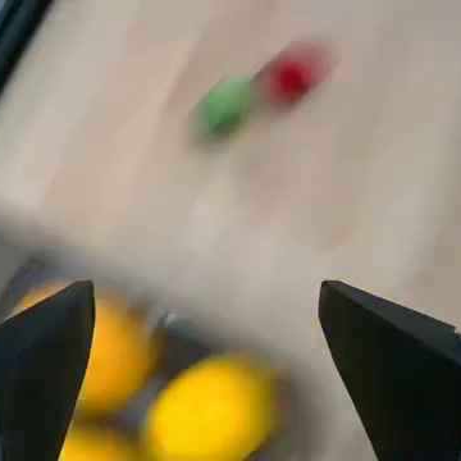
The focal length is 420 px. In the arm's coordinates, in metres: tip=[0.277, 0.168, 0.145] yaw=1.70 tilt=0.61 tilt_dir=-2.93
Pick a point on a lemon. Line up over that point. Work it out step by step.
Lemon: pixel (211, 415)
Where the gripper would land: (202, 328)
Gap right in the picture ≈ 0.004 m
Gap up in the picture ≈ -0.042 m
Picture right, in the arm's axes = (cos(yaw), sin(yaw)) = (cos(1.70), sin(1.70)) = (-0.129, 0.992)
Picture up, in the arm's axes = (-sin(yaw), cos(yaw)) = (-0.992, -0.129)
Move = gap right · picture right + gap up · picture up = 0.004 · (-0.129, 0.992) + (-0.042) · (-0.992, -0.129) = (0.041, 0.009) m
Goal = tip + move = (0.277, 0.168) + (0.041, 0.009) = (0.318, 0.177) m
Length of the move = √(0.041² + 0.009²) = 0.042 m
Lined up before the move (within 0.02 m)? 0.042 ≥ 0.02, so no
